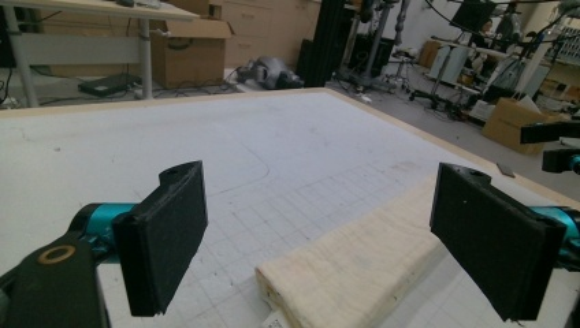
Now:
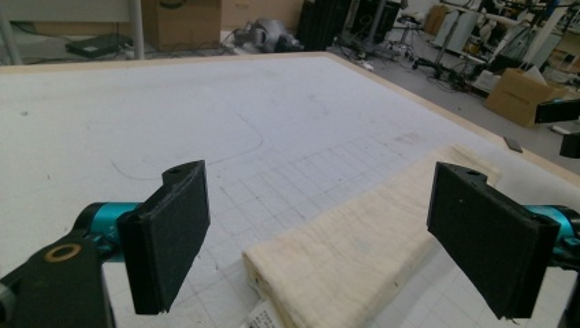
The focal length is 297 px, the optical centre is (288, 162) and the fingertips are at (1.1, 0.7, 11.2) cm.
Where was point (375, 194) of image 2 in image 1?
[373, 216]
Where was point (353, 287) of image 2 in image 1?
[355, 298]
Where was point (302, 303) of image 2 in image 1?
[310, 311]
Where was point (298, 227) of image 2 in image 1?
[304, 246]
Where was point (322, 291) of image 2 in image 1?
[327, 301]
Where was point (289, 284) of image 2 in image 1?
[298, 295]
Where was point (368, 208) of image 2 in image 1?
[367, 229]
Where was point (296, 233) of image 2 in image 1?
[302, 251]
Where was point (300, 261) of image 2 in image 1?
[306, 275]
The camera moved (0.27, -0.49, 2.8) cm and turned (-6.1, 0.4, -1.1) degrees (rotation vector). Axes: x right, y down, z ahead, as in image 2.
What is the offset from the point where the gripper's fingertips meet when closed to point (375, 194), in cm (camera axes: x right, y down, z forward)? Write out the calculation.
In image 1: (373, 216)
Lens distortion: small
Without the rotation = (373, 216) rotated by (6.1, -0.4, 1.1) degrees = (369, 185)
Shift in y = 185 - 194 = -9 px, too small to triangulate
Depth by eye: about 25.2 cm
Right of the camera = (x - centre x) * depth / focal length = (375 - 288) * 25.2 / 297 = 7.4 cm
Down from the camera = (y - centre y) * depth / focal length = (194 - 162) * 25.2 / 297 = 2.7 cm
From the fingertips = (right, down, depth) - fingertips = (7.4, 2.7, 25.2) - (1.1, 0.7, 11.2) = (6.3, 2.0, 14.0) cm
Would the fingertips close on that exact spot? no
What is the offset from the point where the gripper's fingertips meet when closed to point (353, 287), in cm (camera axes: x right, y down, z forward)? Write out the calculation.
In image 1: (355, 298)
Lens distortion: small
Without the rotation = (355, 298) rotated by (6.1, -0.4, 1.1) degrees = (348, 262)
Shift in y = 262 - 287 = -25 px
Pixels from centre = 262 - 162 = 100 px
Depth = (focal length * move down - pixels from centre * move ahead) / shift = (297 * (-0.49) - 100 * 2.8) / (-25) = (-145.53 - 280) / (-25) = -425.53 / (-25) = 17.0 cm
Right of the camera = (x - centre x) * depth / focal length = (353 - 288) * 17.0 / 297 = 3.7 cm
Down from the camera = (y - centre y) * depth / focal length = (287 - 162) * 17.0 / 297 = 7.2 cm
From the fingertips = (right, down, depth) - fingertips = (3.7, 7.2, 17.0) - (1.1, 0.7, 11.2) = (2.6, 6.5, 5.8) cm
Would the fingertips close on that exact spot? no
